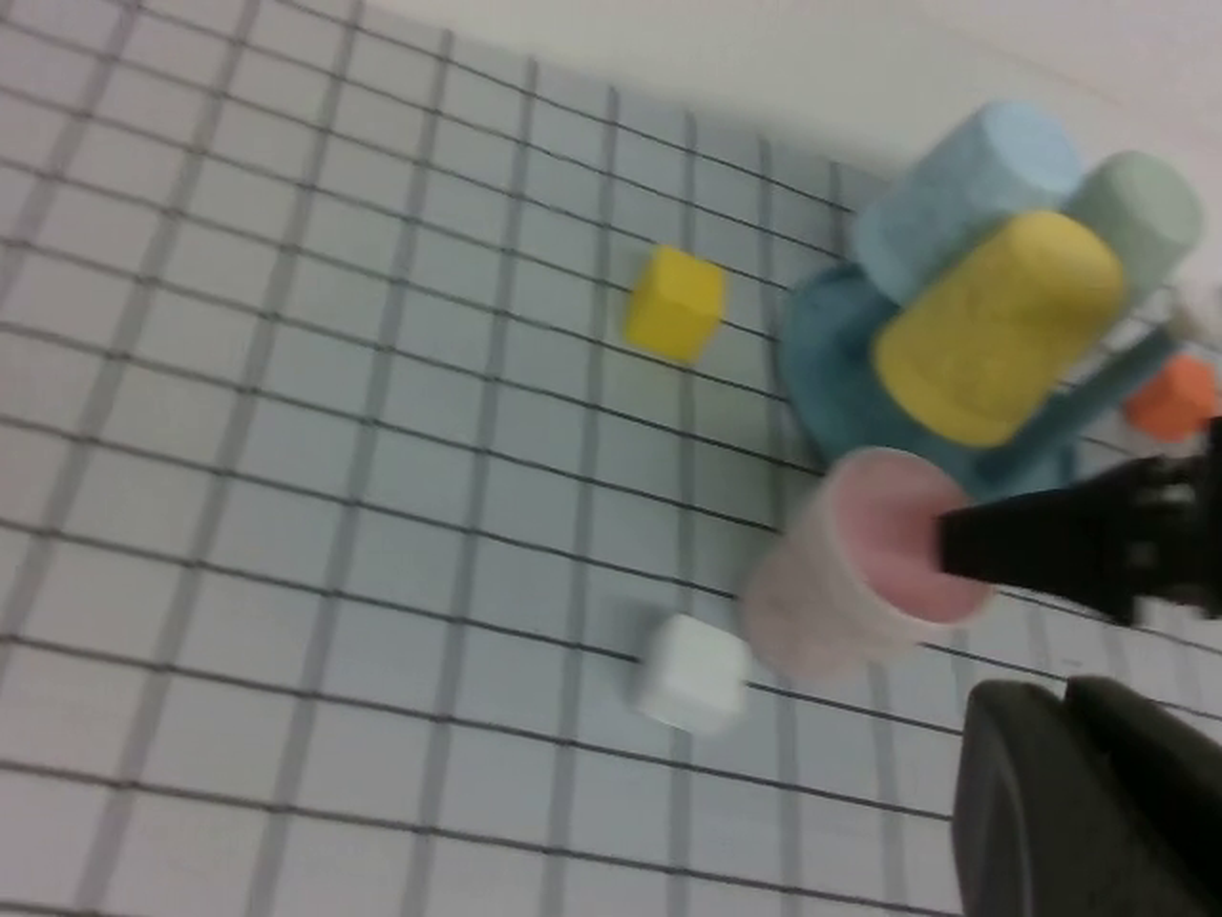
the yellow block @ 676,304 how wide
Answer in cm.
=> 4.6cm
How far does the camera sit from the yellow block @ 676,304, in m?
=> 0.596m
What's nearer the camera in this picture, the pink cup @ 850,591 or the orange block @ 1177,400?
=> the pink cup
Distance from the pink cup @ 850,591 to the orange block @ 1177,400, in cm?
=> 40.2cm
